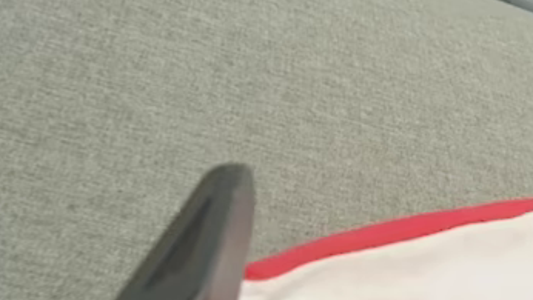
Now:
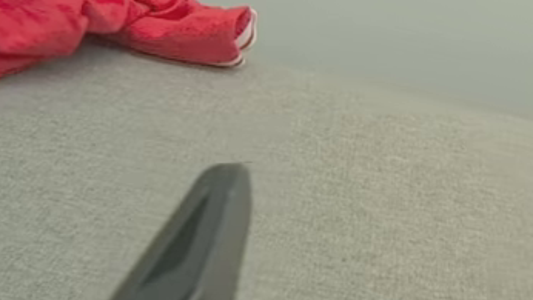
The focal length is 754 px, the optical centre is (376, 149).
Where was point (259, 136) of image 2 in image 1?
out of view
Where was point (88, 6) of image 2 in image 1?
out of view
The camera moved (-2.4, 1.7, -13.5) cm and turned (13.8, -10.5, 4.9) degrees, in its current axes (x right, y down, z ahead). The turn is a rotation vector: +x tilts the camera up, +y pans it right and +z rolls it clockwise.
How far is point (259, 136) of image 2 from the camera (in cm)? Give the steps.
Same point in image 1: out of view, so can't triangulate
Depth by eye ~ 40.4 cm
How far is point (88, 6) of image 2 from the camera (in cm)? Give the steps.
Same point in image 1: out of view, so can't triangulate
Depth by eye ~ 41.6 cm
